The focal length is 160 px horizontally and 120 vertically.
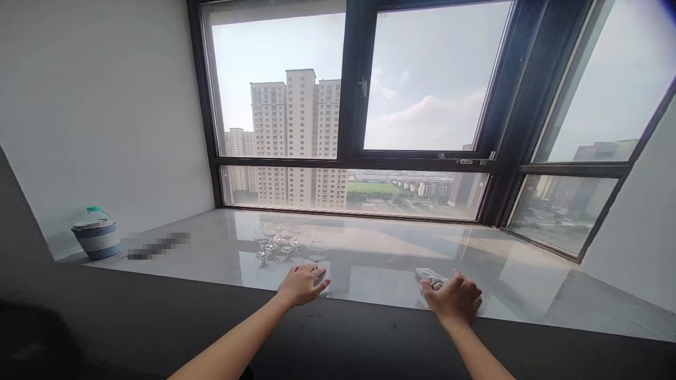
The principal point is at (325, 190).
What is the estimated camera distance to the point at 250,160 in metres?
1.337

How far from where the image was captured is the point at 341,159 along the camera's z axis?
980 millimetres

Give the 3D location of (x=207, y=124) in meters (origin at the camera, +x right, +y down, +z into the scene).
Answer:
(-0.734, -0.549, 1.022)

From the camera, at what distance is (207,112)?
0.999 meters

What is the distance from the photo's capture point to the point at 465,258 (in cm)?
63.5

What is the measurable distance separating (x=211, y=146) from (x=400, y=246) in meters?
1.320

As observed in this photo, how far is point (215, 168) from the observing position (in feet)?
3.688

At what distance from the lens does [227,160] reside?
1.138m

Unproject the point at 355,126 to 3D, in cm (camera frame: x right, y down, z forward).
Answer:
(17.0, -47.5, 91.2)

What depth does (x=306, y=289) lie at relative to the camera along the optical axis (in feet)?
1.322

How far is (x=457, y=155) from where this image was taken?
0.948 metres

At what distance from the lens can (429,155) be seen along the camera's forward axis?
94.6 cm

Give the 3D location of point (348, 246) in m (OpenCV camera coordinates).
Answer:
(0.095, 0.303, 0.664)
